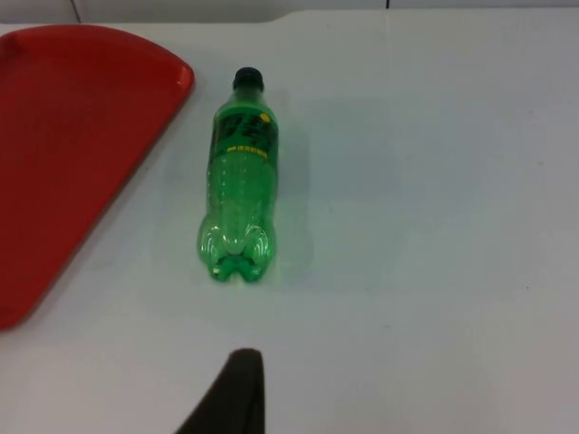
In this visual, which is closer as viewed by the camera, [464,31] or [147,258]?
[147,258]

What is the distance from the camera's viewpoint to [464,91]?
621mm

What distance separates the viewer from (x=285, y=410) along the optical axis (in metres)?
0.397

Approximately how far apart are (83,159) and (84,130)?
4.5 centimetres

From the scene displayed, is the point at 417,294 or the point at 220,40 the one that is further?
the point at 220,40

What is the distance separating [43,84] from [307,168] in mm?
319

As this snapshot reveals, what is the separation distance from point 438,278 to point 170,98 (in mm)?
343

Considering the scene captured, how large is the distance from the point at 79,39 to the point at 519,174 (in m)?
0.496

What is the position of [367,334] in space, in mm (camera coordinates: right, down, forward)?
(59, 88, 434)

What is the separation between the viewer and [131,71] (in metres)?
0.654

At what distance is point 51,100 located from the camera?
626 millimetres

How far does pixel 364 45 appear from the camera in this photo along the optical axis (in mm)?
684

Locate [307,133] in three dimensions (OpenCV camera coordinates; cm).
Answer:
(1.8, -8.5, 58.6)

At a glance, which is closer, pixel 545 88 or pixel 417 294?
pixel 417 294

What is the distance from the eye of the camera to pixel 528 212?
1.667 ft

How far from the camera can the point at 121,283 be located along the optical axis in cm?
47.1

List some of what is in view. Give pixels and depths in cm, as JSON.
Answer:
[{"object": "tray", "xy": [72, 148], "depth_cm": 57.5}]

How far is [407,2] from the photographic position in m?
0.724
